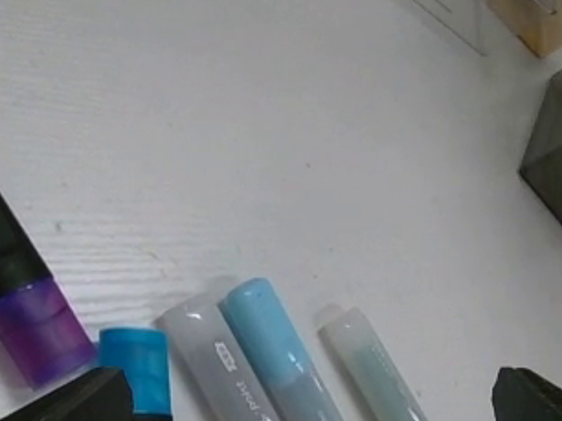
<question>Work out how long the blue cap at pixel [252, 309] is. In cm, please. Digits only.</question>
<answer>4.5</answer>
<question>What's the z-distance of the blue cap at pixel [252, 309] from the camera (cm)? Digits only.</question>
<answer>30.0</answer>
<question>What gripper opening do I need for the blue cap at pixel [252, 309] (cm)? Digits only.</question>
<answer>2.3</answer>
